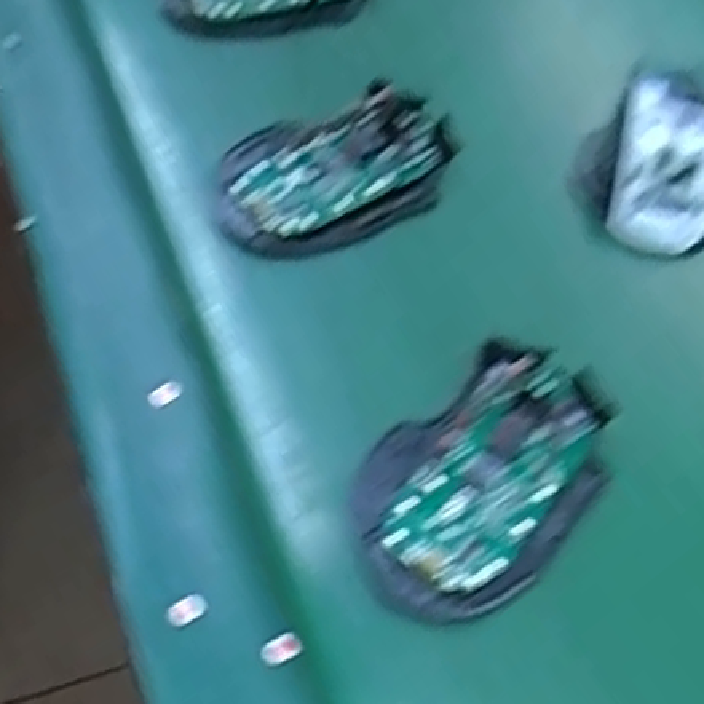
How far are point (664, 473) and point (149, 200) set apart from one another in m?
0.301

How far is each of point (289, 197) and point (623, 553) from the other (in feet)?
0.869

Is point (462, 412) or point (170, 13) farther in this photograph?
point (170, 13)

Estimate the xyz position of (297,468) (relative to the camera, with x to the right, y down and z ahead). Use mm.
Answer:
(-20, 43, 421)

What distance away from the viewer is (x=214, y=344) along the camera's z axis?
1.481ft

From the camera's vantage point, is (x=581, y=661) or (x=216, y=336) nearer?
(x=216, y=336)

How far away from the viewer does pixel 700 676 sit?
1.954 ft

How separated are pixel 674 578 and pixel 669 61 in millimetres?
270

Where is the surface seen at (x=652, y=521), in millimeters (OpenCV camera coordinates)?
(157, 88, 589)

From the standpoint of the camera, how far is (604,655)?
597mm

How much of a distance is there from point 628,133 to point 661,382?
0.451 ft

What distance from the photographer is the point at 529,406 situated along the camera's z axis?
431mm

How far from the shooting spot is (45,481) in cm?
119.8

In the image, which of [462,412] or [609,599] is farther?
[609,599]

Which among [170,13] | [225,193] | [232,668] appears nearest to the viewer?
[232,668]

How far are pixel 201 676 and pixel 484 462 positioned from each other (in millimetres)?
126

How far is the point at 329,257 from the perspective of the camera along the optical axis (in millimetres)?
481

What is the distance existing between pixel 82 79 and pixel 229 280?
0.132 m

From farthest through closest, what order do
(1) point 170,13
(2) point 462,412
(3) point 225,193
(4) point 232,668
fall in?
(1) point 170,13 → (3) point 225,193 → (2) point 462,412 → (4) point 232,668

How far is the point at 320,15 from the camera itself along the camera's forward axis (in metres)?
0.575

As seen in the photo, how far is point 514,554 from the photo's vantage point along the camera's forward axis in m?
0.400

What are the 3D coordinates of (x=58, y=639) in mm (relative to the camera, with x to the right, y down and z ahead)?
(-282, 275, 1086)

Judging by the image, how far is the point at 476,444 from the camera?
41.9cm
